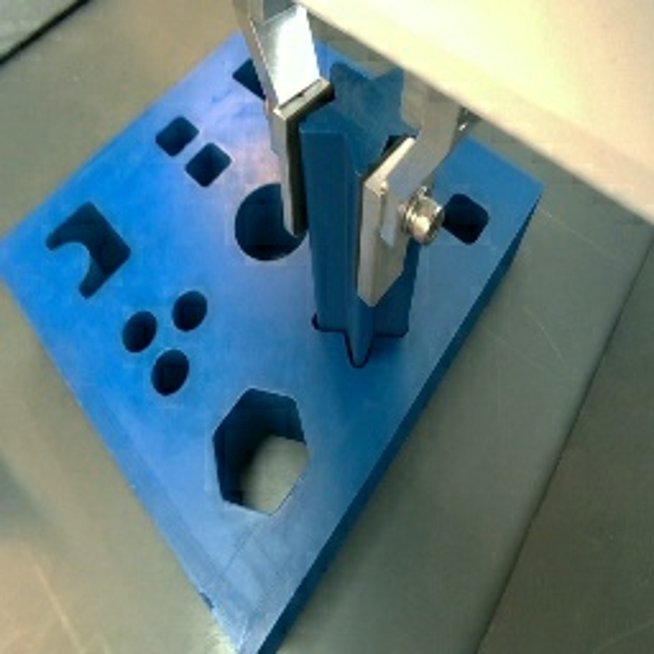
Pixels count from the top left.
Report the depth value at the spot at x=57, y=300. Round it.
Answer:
Estimated at 8 inches.
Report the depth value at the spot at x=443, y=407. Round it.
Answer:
Estimated at 9 inches.
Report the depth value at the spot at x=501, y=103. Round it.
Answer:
Estimated at 3 inches.
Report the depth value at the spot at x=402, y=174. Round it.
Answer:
Estimated at 4 inches.
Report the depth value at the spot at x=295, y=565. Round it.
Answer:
Estimated at 6 inches.
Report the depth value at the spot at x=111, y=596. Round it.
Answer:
Estimated at 8 inches.
